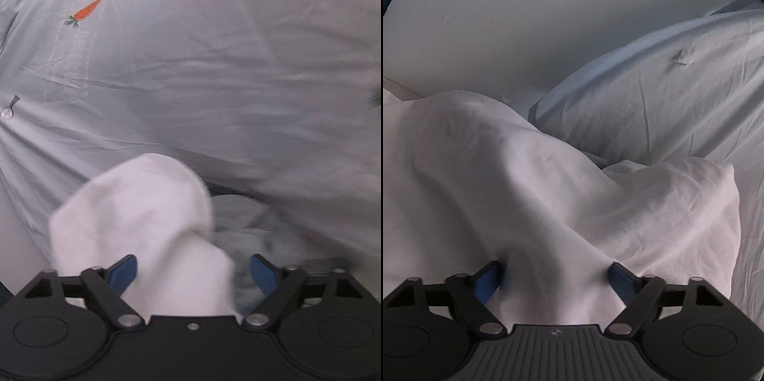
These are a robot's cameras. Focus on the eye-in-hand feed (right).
> Given 6.5cm, is the white garment at pixel (x=503, y=188) nearer the camera than that?
Nope
> 5cm — is pixel (x=508, y=179) closer than that to the camera?
Nope
> How far off is the white garment at pixel (x=503, y=188) from pixel (x=616, y=233)?
About 7.7cm, straight-line.
> What is the true 3D distance from pixel (x=473, y=230) to pixel (x=508, y=179)?
The distance is about 4.0cm.
> does the camera sit more than 10cm from pixel (x=616, y=233)
Yep
